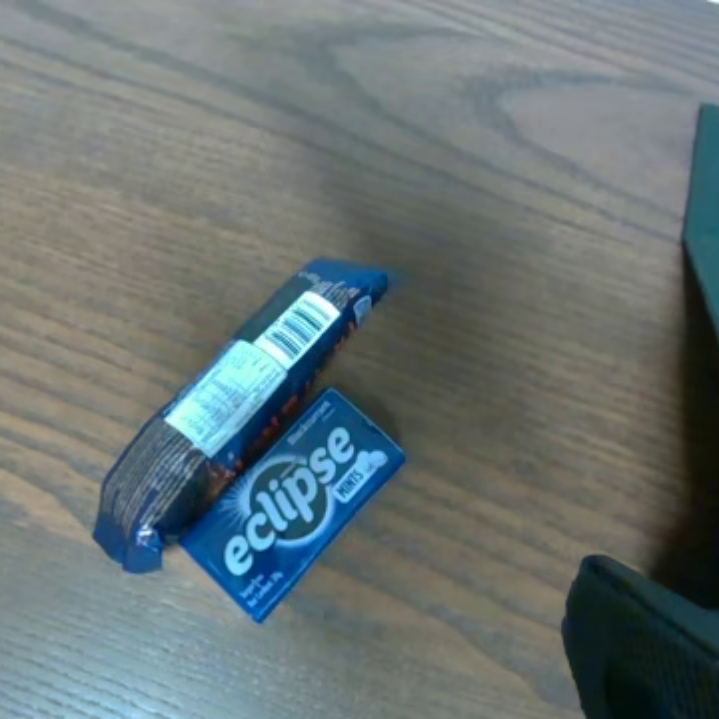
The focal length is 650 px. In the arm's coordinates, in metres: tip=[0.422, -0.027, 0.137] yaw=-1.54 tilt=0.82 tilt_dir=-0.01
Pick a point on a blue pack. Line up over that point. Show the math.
Blue pack: pixel (274, 520)
Spot straight below the gripper: (246, 602)
Gap right in the picture: about 0.009 m
Gap up in the picture: about 0.026 m
Picture right, in the arm's axes = (cos(yaw), sin(yaw)) = (cos(-1.54), sin(-1.54)) = (0.031, -1.000)
Picture up, in the arm's axes = (-sin(yaw), cos(yaw)) = (1.000, 0.031)
Move = gap right * picture right + gap up * picture up = 0.009 * (0.031, -1.000) + 0.026 * (1.000, 0.031) = (0.026, -0.008) m
New position = tip + move = (0.422, -0.027) + (0.026, -0.008) = (0.448, -0.035) m
Distance to move = sqrt(0.026^2 + (-0.008)^2) = 0.027 m
Lined up already (within 0.02 m)? 0.027 >= 0.02, so no
